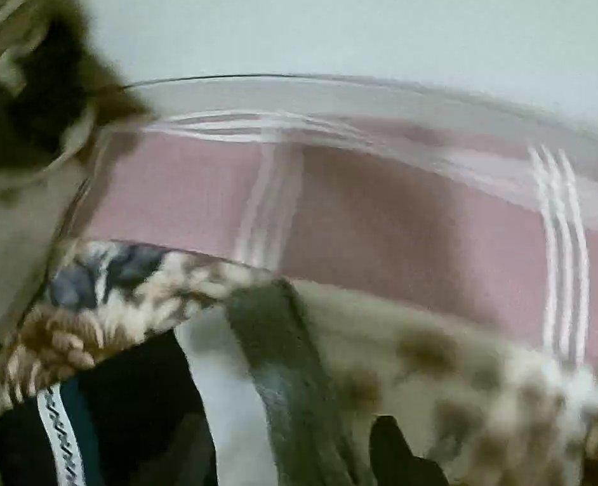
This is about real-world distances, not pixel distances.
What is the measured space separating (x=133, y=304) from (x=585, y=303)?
16.8cm

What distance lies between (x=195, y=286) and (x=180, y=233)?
24 mm

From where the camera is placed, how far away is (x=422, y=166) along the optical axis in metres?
0.138

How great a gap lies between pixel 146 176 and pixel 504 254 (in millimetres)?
145

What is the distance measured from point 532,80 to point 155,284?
18.1 cm

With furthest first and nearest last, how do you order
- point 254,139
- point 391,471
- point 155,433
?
point 254,139 → point 155,433 → point 391,471

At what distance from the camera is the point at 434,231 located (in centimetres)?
12.9

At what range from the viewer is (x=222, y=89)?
167 millimetres

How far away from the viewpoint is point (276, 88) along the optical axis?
0.162 m

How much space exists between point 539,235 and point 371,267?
65 millimetres

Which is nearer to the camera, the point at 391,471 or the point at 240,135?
the point at 391,471

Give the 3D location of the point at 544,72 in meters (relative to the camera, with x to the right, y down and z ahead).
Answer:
(0.108, -0.083, 0.138)

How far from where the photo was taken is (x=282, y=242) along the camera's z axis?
0.450ft

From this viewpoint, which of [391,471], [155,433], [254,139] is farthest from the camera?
[254,139]

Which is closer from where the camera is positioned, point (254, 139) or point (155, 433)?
point (155, 433)

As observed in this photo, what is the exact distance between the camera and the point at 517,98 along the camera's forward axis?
0.143 meters

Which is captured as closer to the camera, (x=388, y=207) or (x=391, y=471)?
(x=391, y=471)

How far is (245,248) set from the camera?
0.139 meters

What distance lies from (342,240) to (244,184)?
0.044m

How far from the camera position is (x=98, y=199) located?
0.161m

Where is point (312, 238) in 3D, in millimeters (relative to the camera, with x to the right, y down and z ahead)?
(5, -1, 135)

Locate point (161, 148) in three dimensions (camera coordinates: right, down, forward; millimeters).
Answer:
(-60, -44, 163)

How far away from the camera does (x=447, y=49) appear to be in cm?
15.0
